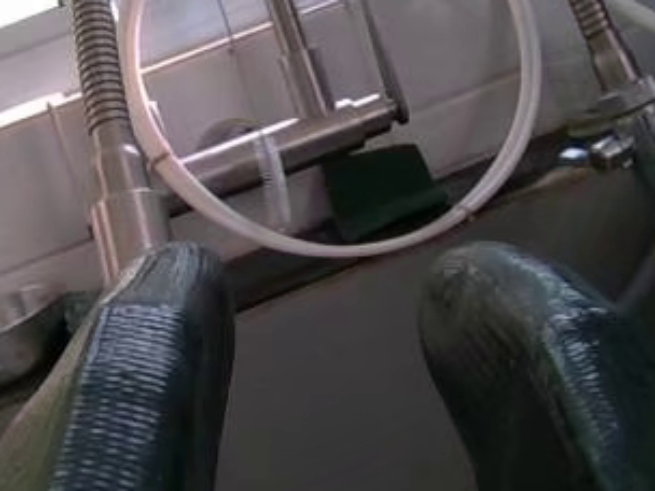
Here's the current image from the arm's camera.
What depth does the camera see the surface at [132, 302] at? Roughly is fine.
approximately 3 inches

how far apart the surface at [218, 231] and the surface at [158, 259]
Roughly is fine.
approximately 15 inches

Quick one: the surface at [608, 453] or the surface at [528, 197], which is farther out from the camera?
the surface at [528, 197]

Work out how far the surface at [154, 222] is from the camera's viewpoint. Roughly is fine.
approximately 10 inches

